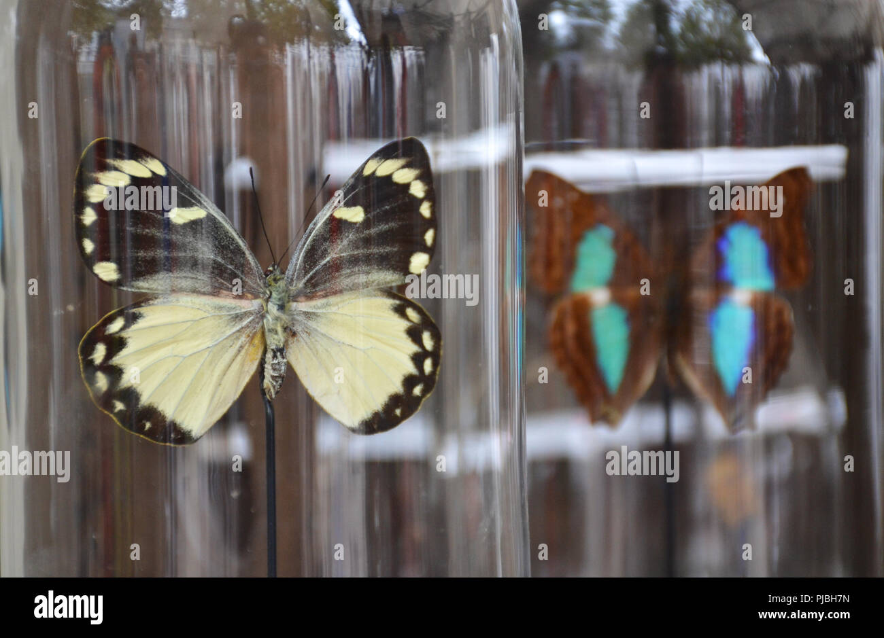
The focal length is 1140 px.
Physically, the butterfly specimen at [253, 305] is about 61 millimeters in length.
